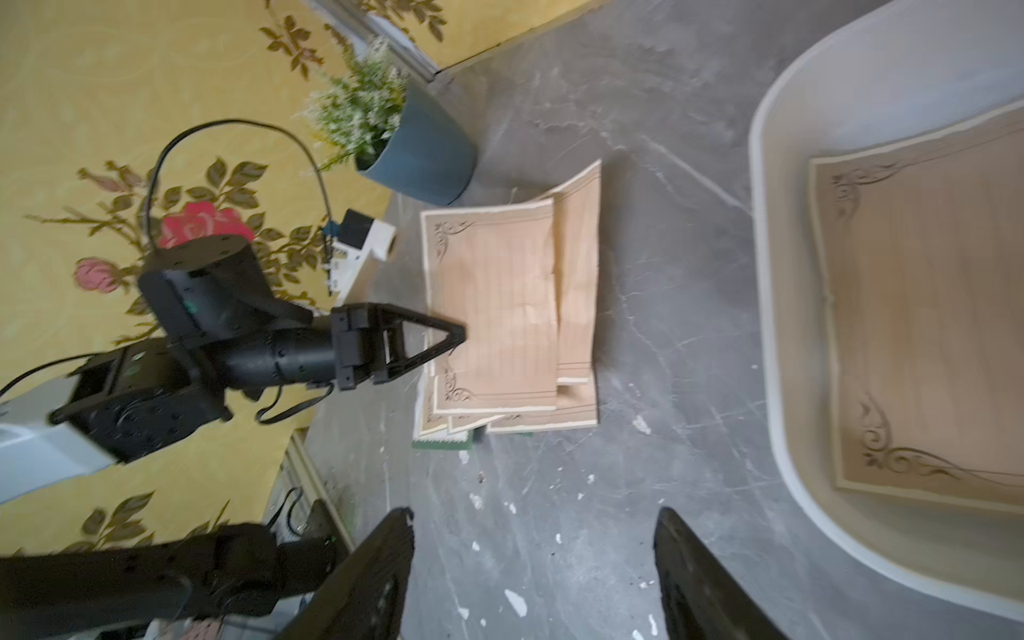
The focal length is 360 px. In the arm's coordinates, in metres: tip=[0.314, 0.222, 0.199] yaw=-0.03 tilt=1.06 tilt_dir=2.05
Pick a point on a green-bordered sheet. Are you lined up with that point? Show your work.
Green-bordered sheet: at (444, 439)
Going straight down, the gripper lands at: (722, 505)
Offset right in the image ≈ -0.274 m
Offset up in the image ≈ 0.053 m
Image right, in the arm's axes = (cos(yaw), sin(yaw)) = (cos(-0.03), sin(-0.03)) = (1.000, -0.030)
Image up, in the arm's axes = (-sin(yaw), cos(yaw)) = (0.030, 1.000)
Move = offset right × image right + offset up × image up = -0.274 × (1.000, -0.030) + 0.053 × (0.030, 1.000) = (-0.272, 0.061) m
Goal = tip + move = (0.314, 0.222) + (-0.272, 0.061) = (0.042, 0.283) m
Length of the move = √((-0.272)² + 0.061²) = 0.279 m
Lined up (within 0.02 m)? 0.279 ≥ 0.02, so no
